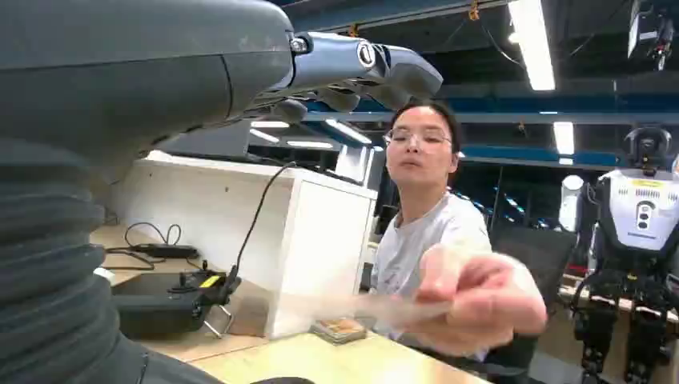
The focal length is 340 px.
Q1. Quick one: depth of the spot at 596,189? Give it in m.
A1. About 1.421 metres from the camera.

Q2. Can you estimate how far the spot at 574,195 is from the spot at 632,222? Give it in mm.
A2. ~221 millimetres

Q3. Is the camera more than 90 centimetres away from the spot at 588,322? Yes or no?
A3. yes

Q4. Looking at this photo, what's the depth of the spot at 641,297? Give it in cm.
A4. Estimated at 139.1 centimetres.

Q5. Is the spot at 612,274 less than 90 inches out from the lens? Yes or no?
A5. yes

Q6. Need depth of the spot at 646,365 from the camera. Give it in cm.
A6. Roughly 139.0 centimetres.

